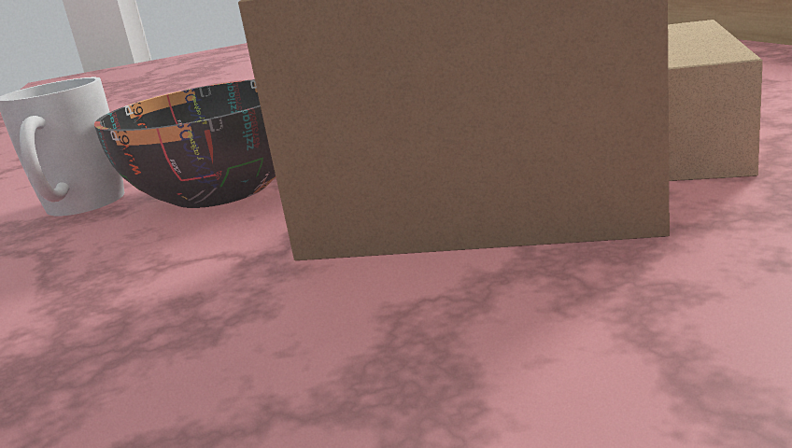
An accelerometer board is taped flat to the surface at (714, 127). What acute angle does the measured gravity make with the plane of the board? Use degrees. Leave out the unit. 0
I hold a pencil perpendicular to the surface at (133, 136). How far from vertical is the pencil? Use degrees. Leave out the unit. 89
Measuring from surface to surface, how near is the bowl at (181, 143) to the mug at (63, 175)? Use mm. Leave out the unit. 8
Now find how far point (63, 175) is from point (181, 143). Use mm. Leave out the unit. 143
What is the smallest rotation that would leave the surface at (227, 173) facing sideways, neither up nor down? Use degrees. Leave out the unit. 29
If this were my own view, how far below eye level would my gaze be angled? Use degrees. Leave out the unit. 21
